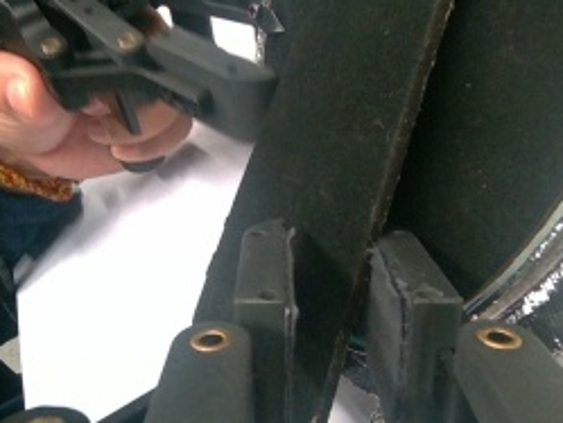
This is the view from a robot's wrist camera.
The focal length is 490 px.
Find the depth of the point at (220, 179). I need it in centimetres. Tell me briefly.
The depth of the point at (220, 179) is 24.5 centimetres.
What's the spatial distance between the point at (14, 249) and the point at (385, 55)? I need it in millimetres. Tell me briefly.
Straight-line distance, the point at (14, 249) to the point at (385, 55): 275 millimetres.
